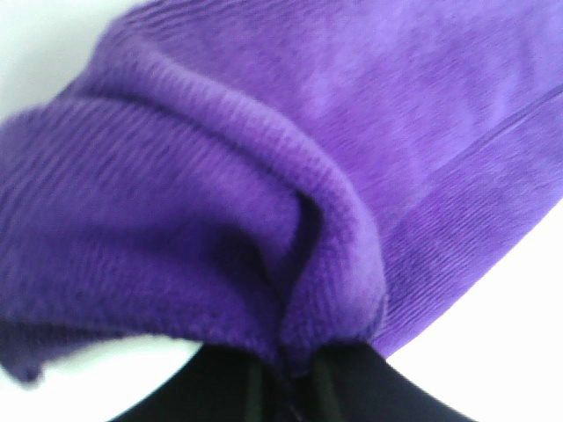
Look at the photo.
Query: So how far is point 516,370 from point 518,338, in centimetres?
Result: 1.8 cm
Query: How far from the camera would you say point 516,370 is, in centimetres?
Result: 20.8 cm
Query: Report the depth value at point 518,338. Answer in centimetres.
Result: 20.4 cm
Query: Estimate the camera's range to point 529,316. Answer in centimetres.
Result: 20.4 cm
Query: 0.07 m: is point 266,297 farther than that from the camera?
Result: Yes
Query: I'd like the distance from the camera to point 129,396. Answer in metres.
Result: 0.123 m
